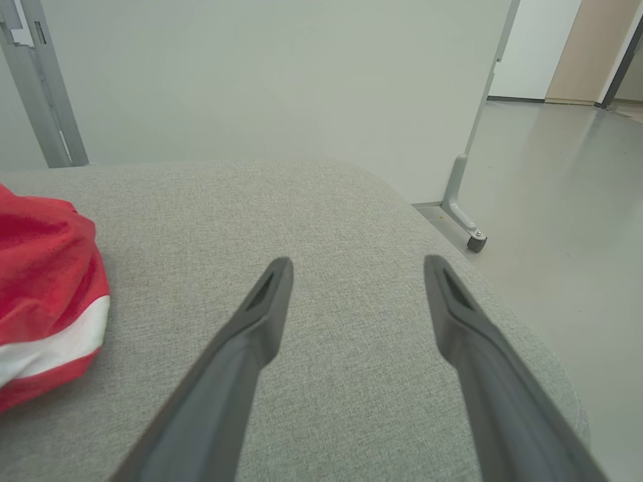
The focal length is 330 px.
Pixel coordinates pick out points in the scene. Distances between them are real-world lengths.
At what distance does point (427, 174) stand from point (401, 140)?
15.5cm

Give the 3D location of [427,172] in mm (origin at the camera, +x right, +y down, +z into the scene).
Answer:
(314, -202, 951)

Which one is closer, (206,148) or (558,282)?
(206,148)

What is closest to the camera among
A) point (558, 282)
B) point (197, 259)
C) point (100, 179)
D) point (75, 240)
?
point (75, 240)

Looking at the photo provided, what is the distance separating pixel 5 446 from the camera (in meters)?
0.166

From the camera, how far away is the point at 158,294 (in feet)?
0.813

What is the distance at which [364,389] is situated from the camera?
0.205m

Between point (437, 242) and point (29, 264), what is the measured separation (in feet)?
1.122

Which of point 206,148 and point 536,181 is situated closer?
point 206,148

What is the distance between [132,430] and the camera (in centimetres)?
17.8

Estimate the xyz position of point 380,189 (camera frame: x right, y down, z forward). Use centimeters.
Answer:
(8.3, -7.1, 45.5)

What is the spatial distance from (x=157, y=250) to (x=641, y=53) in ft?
15.777

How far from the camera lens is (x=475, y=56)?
78.8 cm

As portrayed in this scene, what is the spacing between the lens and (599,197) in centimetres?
140.3

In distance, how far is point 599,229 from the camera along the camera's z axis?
45.93 inches

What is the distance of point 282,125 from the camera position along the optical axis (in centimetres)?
75.8

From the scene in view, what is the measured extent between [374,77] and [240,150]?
1.151 feet

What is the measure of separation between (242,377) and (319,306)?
0.188m

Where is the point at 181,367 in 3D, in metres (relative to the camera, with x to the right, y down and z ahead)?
(-0.086, 0.078, 0.208)

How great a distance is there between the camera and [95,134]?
666 mm

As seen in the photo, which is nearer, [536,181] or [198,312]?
[198,312]

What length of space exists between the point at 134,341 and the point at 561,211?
1.539 metres

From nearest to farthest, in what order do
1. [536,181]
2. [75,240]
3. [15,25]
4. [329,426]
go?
1. [329,426]
2. [75,240]
3. [15,25]
4. [536,181]
